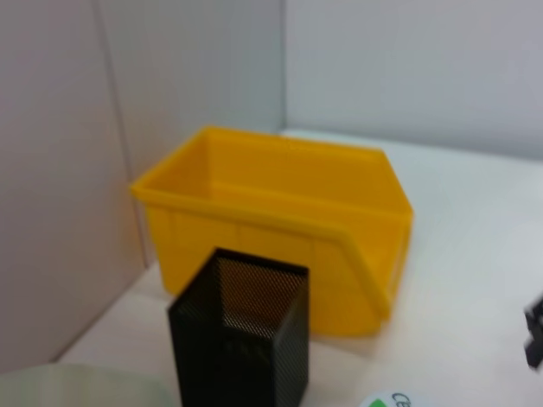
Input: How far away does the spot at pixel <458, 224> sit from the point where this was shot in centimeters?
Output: The spot at pixel <458, 224> appears at a camera distance of 60.4 cm.
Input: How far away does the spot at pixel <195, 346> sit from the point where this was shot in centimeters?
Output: The spot at pixel <195, 346> appears at a camera distance of 32.5 cm.
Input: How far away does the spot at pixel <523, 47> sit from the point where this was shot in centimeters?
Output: The spot at pixel <523, 47> appears at a camera distance of 70.9 cm.
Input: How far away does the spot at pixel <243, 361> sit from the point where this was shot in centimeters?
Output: The spot at pixel <243, 361> appears at a camera distance of 31.7 cm.
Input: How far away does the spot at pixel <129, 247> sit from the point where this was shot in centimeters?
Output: The spot at pixel <129, 247> appears at a camera distance of 50.6 cm.
